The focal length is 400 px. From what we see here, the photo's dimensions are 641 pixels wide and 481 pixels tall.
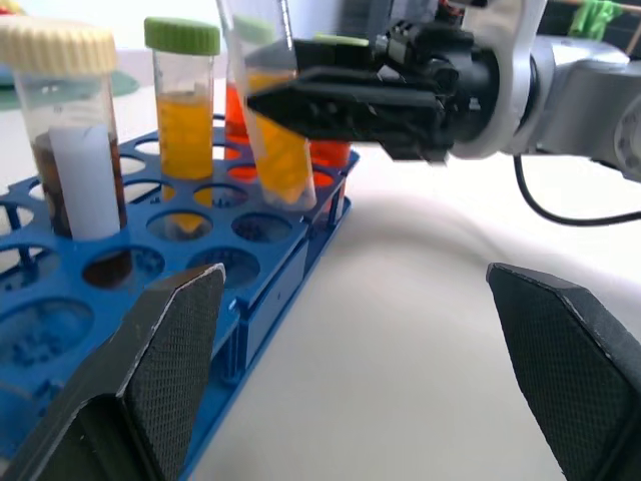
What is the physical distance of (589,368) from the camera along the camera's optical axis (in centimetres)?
6.5

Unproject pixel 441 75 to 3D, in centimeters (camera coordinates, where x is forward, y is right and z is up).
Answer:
(16.8, 5.3, 7.3)

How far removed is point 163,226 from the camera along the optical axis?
7.62 inches

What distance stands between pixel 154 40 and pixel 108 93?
5.4cm

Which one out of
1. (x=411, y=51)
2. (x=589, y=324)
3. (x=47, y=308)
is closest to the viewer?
(x=589, y=324)

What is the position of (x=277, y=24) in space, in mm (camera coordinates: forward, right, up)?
(164, -17, 93)

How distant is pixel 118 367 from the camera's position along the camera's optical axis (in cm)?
5.9

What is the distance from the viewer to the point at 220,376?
0.161m

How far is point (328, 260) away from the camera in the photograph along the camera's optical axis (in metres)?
0.252

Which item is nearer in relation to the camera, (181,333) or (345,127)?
(181,333)

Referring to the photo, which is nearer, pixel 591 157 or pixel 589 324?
pixel 589 324

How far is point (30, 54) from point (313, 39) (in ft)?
0.460

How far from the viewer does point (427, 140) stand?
0.181 meters

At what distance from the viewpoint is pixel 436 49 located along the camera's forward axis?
0.583ft

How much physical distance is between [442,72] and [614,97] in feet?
0.343

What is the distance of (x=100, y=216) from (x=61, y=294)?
0.129ft

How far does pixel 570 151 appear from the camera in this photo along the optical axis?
222 millimetres

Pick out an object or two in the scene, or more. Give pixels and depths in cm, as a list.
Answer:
- rack [291, 256]: 18.5 cm
- brown tube [75, 150]: 14.6 cm
